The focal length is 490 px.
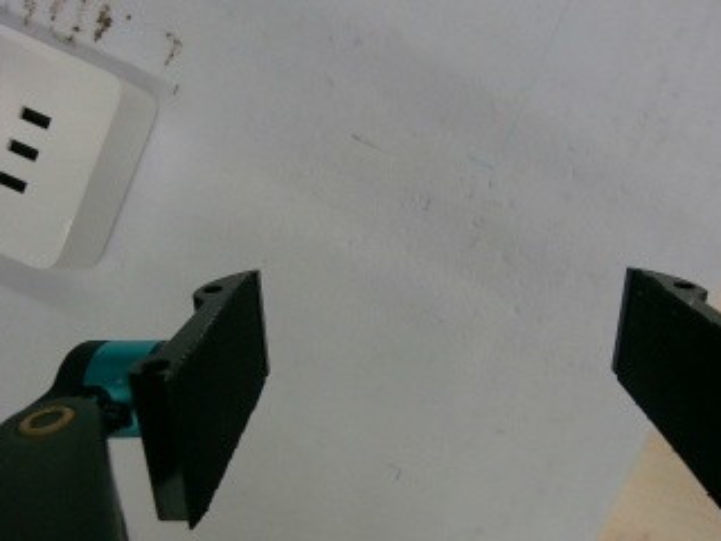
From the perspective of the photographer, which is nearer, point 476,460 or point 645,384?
point 645,384

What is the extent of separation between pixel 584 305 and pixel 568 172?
2.44 inches

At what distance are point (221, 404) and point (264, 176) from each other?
6.29 inches

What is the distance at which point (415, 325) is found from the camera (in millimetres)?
228

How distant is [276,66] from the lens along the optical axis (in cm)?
22.4

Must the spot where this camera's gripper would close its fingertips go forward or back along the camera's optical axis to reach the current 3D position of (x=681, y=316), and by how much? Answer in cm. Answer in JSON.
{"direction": "back", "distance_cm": 3.1}

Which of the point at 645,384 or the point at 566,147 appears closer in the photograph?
the point at 645,384

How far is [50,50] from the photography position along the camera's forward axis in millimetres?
201

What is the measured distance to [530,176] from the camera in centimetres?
22.0

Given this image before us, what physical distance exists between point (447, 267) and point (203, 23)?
156 mm

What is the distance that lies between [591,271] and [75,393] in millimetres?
210

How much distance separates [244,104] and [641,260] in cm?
19.6

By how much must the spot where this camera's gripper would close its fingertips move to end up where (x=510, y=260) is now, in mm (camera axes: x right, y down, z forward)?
(54, -11, 112)

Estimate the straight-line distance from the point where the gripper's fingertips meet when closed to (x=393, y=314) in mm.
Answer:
118

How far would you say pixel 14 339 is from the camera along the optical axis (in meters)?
0.24

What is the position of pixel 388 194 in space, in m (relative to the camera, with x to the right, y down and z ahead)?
(0.013, -0.035, 0.225)

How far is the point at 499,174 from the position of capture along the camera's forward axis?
22.1 cm

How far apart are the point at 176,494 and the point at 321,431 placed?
17.1 centimetres

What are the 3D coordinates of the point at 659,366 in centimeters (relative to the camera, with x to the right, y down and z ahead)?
(5.6, 1.8, 8.7)

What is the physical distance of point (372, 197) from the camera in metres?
0.23

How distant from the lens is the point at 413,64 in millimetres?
220

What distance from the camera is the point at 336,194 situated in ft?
0.74

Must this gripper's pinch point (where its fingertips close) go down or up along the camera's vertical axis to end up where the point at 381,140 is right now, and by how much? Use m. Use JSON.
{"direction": "up", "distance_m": 0.065}

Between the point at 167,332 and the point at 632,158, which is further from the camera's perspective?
the point at 167,332

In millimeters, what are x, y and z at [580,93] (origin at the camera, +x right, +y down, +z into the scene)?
(100, -80, 216)
